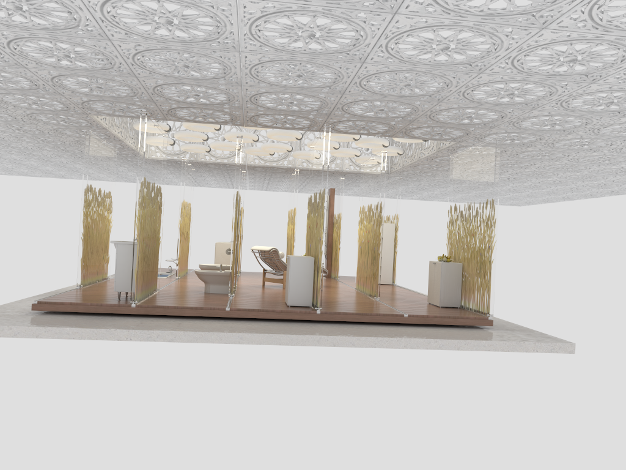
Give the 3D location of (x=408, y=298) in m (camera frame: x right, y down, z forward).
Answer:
(1.74, 1.17, 9.90)

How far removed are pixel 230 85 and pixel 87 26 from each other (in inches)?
78.1

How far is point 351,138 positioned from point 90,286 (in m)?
5.57

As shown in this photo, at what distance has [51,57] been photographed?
5.82 m

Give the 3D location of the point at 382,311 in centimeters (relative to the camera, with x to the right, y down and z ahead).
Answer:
(101, 111, 791)

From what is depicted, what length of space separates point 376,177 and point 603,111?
3.91m

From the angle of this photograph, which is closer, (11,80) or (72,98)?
(11,80)

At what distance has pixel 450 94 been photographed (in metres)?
6.46

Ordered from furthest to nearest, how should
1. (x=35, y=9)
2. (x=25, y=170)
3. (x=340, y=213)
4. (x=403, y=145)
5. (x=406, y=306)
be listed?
(x=25, y=170) > (x=340, y=213) > (x=403, y=145) > (x=406, y=306) > (x=35, y=9)

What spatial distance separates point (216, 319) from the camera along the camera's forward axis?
7377 millimetres

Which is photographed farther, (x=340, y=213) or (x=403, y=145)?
(x=340, y=213)

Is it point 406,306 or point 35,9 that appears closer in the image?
point 35,9

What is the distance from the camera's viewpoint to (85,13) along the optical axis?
4565 mm

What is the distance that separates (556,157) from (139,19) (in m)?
8.41

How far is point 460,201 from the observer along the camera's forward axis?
9078 millimetres

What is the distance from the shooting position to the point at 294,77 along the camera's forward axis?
6.11 meters

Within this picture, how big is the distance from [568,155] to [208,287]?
704cm

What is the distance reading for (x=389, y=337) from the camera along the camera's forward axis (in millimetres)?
6673

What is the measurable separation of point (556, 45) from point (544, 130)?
11.8ft

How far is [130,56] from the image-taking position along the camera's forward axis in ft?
18.5

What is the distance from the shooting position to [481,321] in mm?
7759

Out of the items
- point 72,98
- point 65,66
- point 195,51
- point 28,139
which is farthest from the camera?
point 28,139

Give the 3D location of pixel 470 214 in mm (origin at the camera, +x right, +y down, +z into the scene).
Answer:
(2502, -325, 8615)
